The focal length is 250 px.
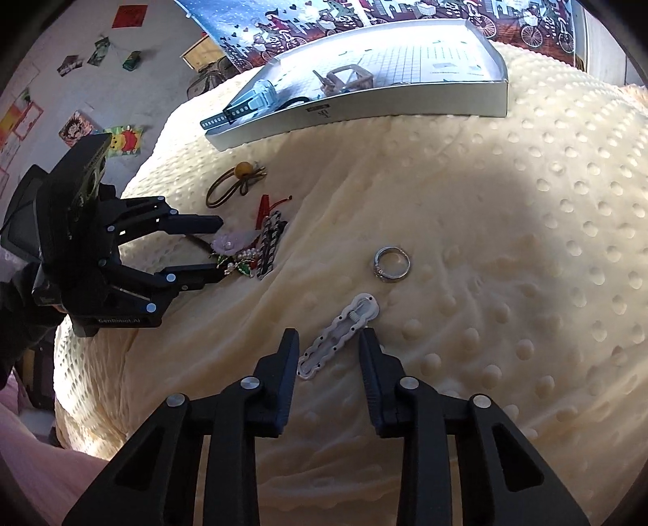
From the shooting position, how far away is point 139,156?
151.7cm

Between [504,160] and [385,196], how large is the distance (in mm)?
93

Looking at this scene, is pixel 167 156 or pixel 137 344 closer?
pixel 137 344

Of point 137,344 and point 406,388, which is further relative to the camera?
point 137,344

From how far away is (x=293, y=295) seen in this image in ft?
0.481

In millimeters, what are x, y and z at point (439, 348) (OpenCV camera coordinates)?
(52, 34, 102)

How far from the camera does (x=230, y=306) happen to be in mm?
156

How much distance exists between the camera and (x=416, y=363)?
10.3 centimetres

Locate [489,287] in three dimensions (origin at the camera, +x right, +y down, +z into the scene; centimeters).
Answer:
(8.0, 0.7, 10.3)

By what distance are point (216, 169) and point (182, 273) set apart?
6.54 inches

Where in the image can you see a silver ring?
(391,264)

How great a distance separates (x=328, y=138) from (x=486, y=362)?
0.686ft

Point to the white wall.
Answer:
(88,88)

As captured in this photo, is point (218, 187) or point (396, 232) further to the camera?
point (218, 187)

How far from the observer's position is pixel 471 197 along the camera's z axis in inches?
5.03

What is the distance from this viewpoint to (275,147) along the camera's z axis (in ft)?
0.752

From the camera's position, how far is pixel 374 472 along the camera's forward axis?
0.278 feet

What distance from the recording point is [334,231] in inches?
6.19

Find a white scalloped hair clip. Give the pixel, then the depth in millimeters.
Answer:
[338,336], 124 millimeters

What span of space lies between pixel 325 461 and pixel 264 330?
8.1cm
